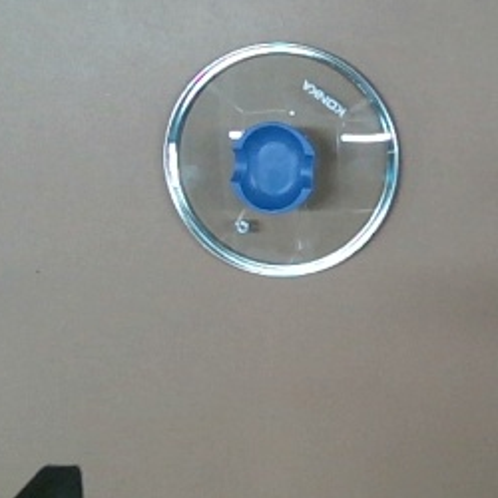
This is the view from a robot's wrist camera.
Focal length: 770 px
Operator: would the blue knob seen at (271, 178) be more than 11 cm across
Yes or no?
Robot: no
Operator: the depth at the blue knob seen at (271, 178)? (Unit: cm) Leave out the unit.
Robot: 52
